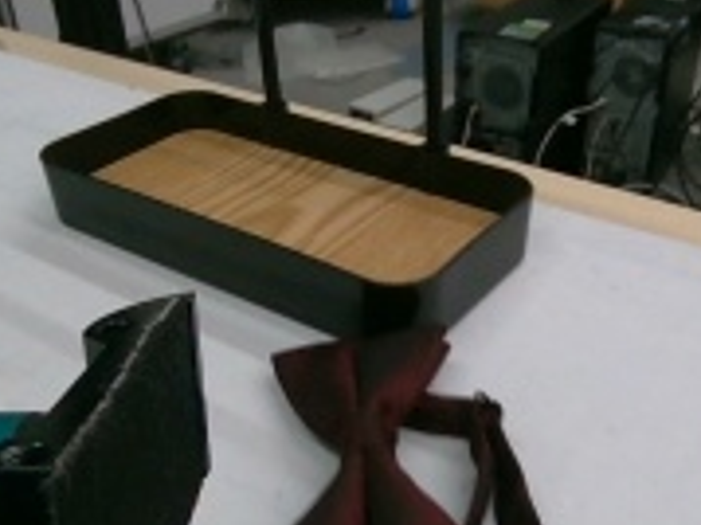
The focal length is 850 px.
[INFO] depth to the black tray at x=475, y=264: 30 centimetres
[INFO] the point at x=565, y=72/the point at x=323, y=299 closer to camera: The point at x=323, y=299
[INFO] camera depth of the point at x=373, y=456: 22 centimetres
[INFO] the point at x=554, y=503 depth from viewpoint: 23 centimetres
